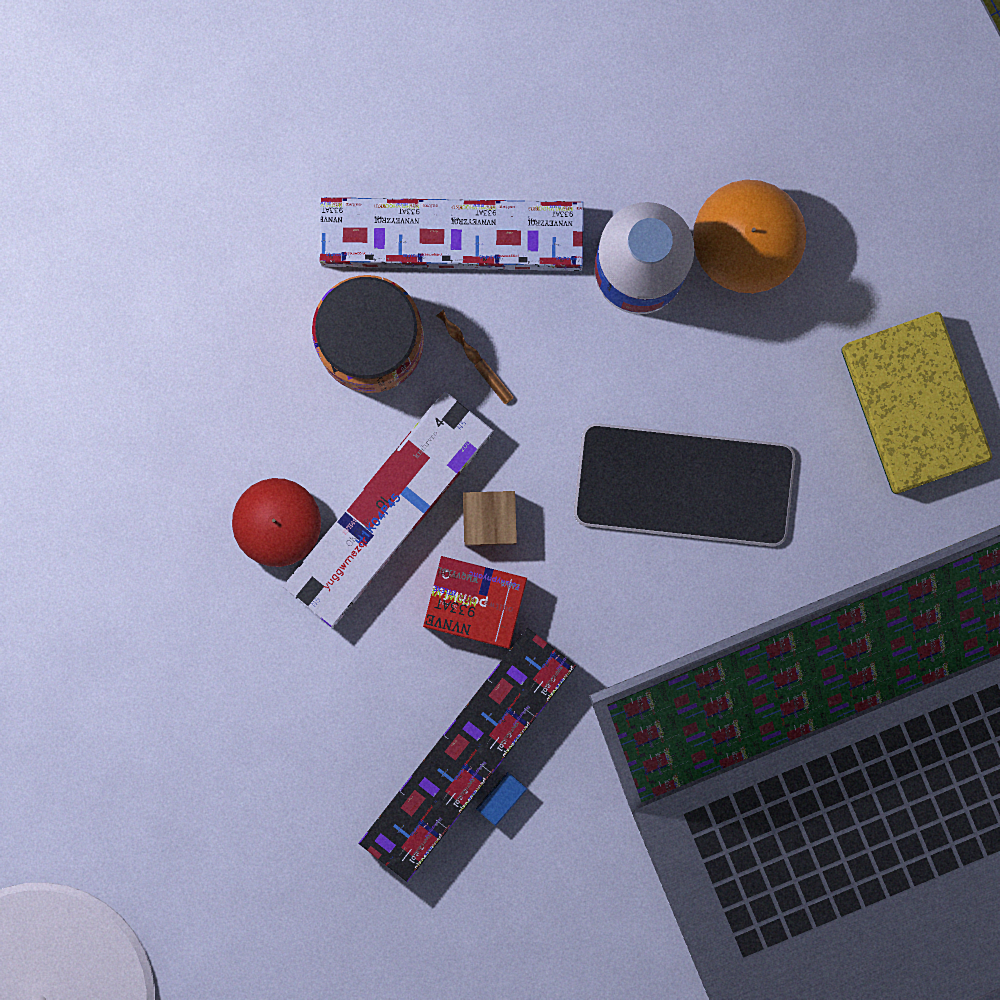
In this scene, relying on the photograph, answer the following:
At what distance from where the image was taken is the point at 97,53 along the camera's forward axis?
2809 mm

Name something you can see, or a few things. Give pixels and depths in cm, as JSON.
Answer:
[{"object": "block", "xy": [501, 798], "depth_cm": 276.4}, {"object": "box", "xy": [475, 602], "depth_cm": 275.3}]

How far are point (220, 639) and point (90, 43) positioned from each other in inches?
17.44

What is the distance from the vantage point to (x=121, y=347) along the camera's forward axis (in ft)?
9.19

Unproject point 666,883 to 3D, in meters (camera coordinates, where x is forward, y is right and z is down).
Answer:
(2.772, 0.119, 0.275)

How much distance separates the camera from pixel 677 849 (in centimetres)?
277.3

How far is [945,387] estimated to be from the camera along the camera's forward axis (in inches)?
109.11

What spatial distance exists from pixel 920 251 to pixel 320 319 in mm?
448

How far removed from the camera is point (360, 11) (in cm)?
281.1

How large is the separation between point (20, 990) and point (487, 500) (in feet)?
1.58

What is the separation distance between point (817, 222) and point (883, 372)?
0.404ft

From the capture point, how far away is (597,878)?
2.78 meters

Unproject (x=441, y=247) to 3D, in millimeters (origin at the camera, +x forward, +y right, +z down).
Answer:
(2767, -42, -181)

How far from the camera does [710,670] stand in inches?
102.93

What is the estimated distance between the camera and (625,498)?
2788 millimetres
